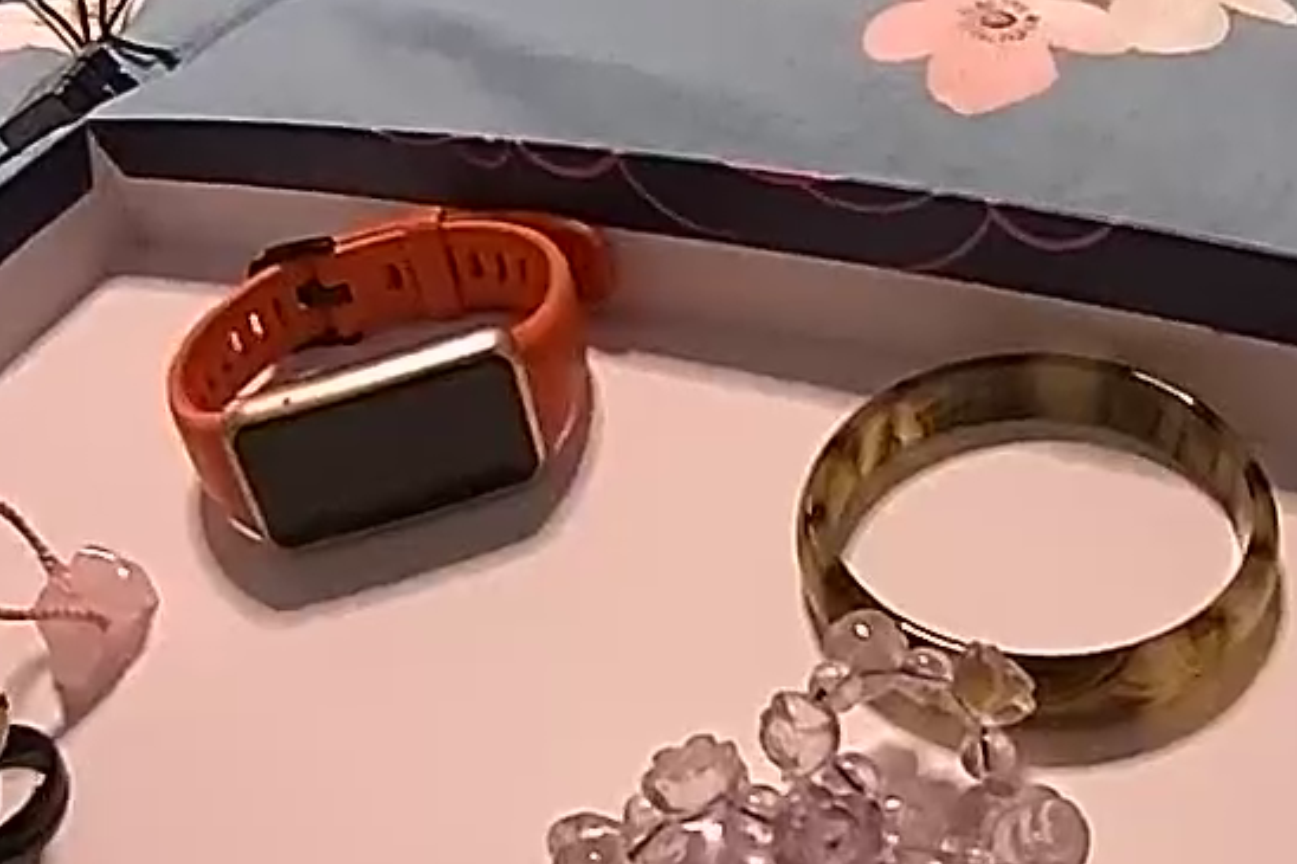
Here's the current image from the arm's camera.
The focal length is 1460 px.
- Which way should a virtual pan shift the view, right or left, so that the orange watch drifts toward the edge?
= right
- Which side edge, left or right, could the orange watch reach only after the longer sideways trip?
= right
